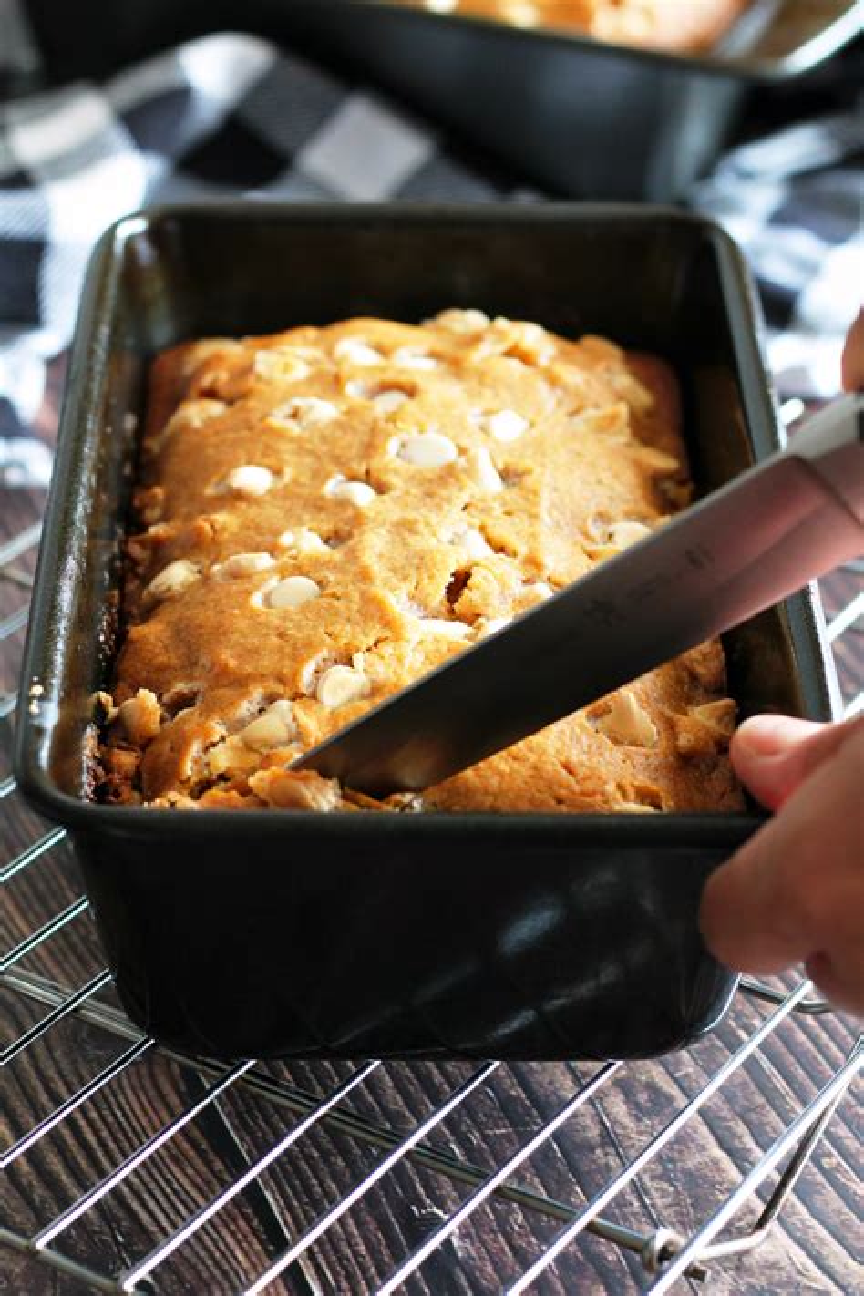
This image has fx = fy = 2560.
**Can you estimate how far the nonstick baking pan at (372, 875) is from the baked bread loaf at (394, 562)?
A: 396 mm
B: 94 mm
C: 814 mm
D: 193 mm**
B

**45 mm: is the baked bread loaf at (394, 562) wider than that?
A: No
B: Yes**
B

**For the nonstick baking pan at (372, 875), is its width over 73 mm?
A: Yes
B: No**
A

